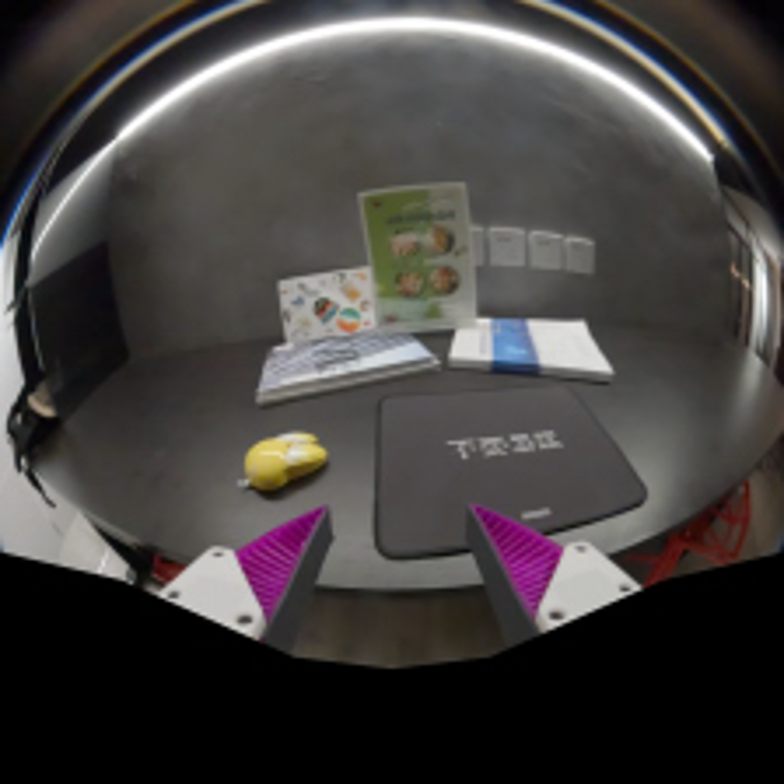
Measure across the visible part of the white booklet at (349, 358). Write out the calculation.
Real size ≈ 30.7 cm
Opposite edges: (259, 378), (420, 344)
Size in pixels = √((420 - 259)² + (378 - 344)²) = 165 px
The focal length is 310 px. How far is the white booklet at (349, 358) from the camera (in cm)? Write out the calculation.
Distance from the camera = focal length × real size / size in pixels = 310 × 30.7 / 165 = 57.7 cm
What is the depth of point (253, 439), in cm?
38.0
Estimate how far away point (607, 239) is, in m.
0.577
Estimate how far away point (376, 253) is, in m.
0.576
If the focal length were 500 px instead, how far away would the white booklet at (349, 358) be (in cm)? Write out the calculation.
Distance from the camera = focal length × real size / size in pixels = 500 × 30.7 / 165 = 93.0 cm
